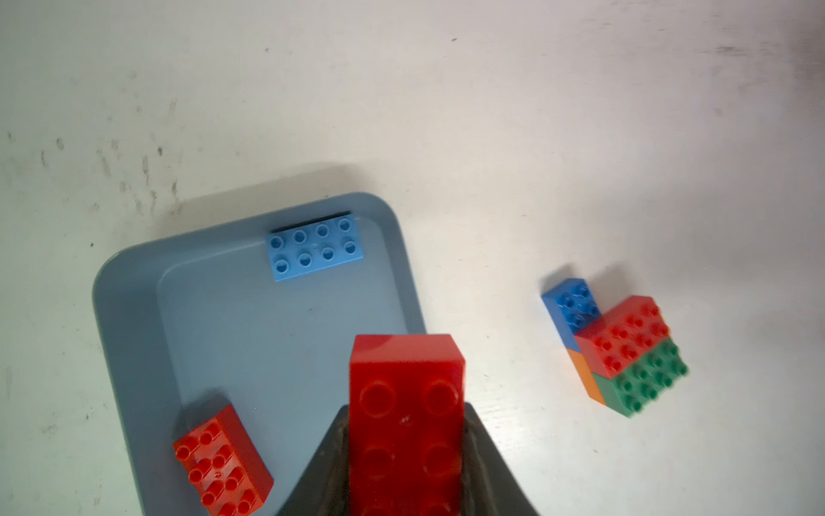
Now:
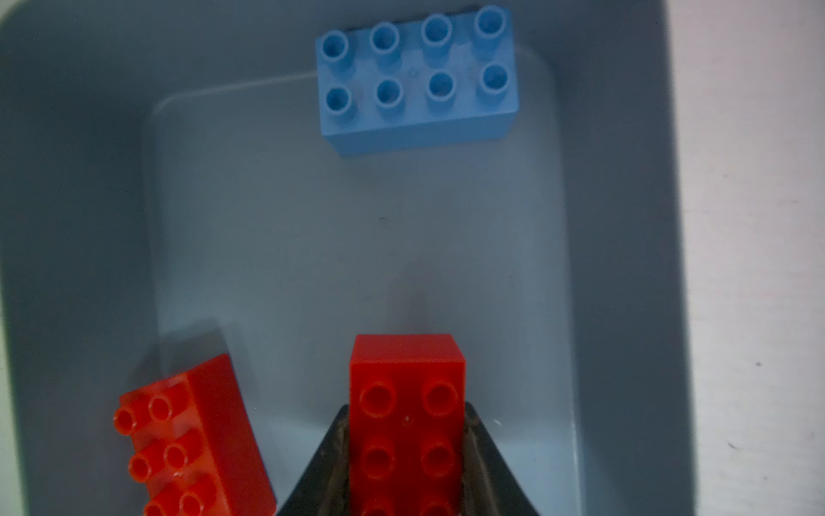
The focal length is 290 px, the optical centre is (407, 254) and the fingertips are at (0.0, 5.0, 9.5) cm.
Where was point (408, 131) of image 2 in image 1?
[316, 272]
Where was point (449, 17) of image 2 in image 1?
[327, 223]
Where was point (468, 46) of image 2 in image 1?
[337, 235]
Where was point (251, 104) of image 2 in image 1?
[226, 265]
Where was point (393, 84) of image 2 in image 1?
[306, 256]
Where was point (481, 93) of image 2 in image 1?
[345, 254]
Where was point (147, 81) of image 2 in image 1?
[157, 266]
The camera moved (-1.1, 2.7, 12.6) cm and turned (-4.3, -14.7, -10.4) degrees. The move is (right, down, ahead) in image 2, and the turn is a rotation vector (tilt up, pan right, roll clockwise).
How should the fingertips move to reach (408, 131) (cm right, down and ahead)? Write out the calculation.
Same point in image 1: (316, 272)
Lens distortion: small, but non-square pixels can throw off triangulation
Depth ~ 9.6 cm
Right of the camera ~ 0.0 cm
Down from the camera ~ -3.8 cm
Offset = (right, down, depth) - fingertips = (0.0, -3.8, 9.6) - (0.0, 5.0, 9.5) = (0.0, -8.8, 0.1) cm
Is that point where the fingertips would close? no
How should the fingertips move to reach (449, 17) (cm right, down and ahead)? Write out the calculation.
Same point in image 1: (327, 223)
Lens distortion: small
Without the rotation = (327, 223) rotated by (4.3, 14.7, 10.4) degrees = (411, 195)
Shift in y = 195 - 17 = 178 px
Pixels from centre = 195 - 254 = -59 px
Depth = (focal length * move down - pixels from centre * move ahead) / shift = (290 * 2.7 - (-59) * 12.6) / 178 = (783 - (-743.4)) / 178 = 1526.4 / 178 = 8.6 cm
Right of the camera ~ 1.2 cm
Down from the camera ~ -6.6 cm
Offset = (right, down, depth) - fingertips = (1.2, -6.6, 8.6) - (0.0, 5.0, 9.5) = (1.2, -11.6, -0.9) cm
Is that point where the fingertips would close? no
